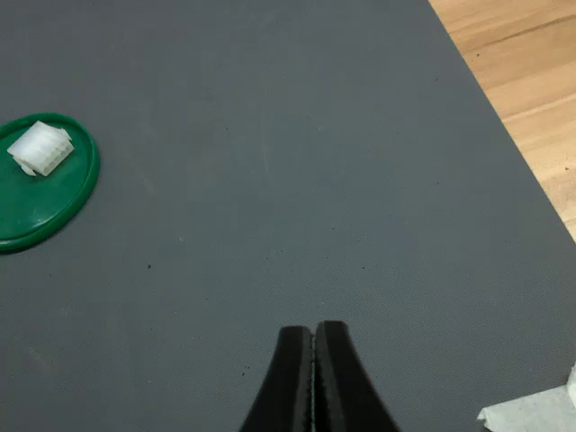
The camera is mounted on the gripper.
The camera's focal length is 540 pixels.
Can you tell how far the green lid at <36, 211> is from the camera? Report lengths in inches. About 12 inches
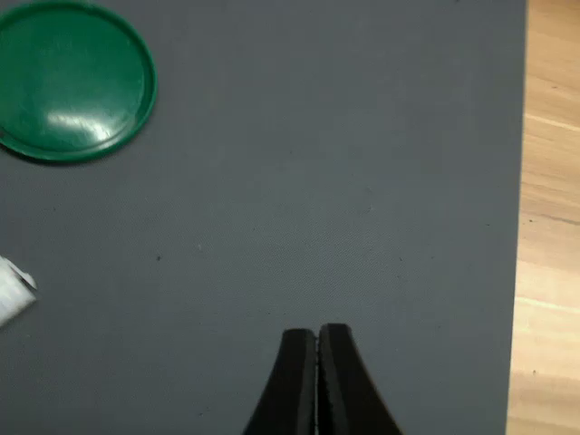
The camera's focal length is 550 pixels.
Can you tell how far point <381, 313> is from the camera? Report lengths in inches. About 11 inches
